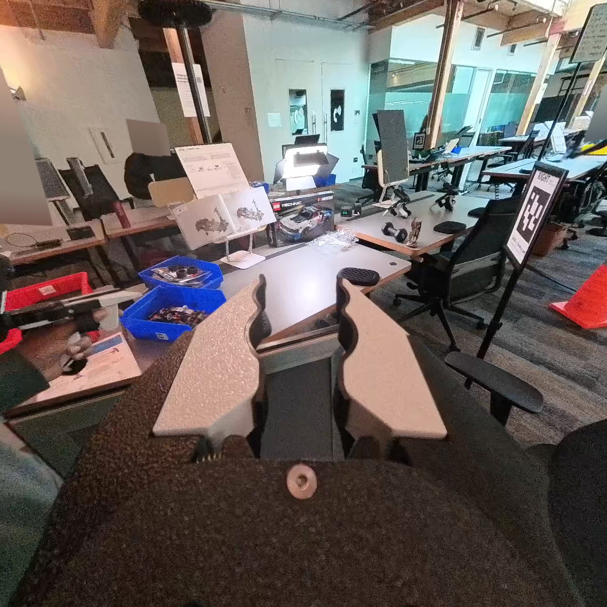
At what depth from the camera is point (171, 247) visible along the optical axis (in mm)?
3262

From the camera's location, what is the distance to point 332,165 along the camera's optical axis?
4.392ft

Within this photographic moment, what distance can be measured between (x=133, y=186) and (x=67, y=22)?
16.894 feet

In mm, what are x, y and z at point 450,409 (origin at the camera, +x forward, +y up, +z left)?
(67, -28, -39)

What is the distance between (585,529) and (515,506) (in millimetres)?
654

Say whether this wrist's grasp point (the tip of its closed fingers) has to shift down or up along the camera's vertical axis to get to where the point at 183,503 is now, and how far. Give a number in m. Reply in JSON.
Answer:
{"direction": "down", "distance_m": 0.051}

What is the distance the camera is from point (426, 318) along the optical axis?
201.2cm

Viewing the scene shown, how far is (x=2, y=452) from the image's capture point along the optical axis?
0.837 ft

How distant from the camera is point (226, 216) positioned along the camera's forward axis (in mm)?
1227

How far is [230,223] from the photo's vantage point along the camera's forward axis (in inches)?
48.91

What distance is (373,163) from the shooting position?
13.334 feet

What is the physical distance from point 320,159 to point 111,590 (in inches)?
55.85

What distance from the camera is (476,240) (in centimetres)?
133.4

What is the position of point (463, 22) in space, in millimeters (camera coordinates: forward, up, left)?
(4978, 5497, -3136)

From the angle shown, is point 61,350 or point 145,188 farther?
point 145,188

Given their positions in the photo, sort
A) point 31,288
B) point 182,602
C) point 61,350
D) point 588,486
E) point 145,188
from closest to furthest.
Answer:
1. point 182,602
2. point 61,350
3. point 588,486
4. point 31,288
5. point 145,188

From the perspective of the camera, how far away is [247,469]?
51mm

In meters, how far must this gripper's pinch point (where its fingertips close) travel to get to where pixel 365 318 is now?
0.061

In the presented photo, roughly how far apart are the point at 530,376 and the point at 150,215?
122.48 inches

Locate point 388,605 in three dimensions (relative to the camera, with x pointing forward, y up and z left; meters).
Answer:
(0.037, -0.043, -0.012)

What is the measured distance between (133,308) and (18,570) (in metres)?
0.785

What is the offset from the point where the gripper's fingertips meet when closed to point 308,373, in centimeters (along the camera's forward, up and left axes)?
(6.6, -7.4, -0.4)

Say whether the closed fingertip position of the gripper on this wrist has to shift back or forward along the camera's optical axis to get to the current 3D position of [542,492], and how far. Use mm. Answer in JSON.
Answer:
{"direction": "forward", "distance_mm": 391}

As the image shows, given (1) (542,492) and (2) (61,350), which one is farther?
(1) (542,492)

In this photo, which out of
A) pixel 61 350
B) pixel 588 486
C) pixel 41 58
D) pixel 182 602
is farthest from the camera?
pixel 41 58

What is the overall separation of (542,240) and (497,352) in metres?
1.860
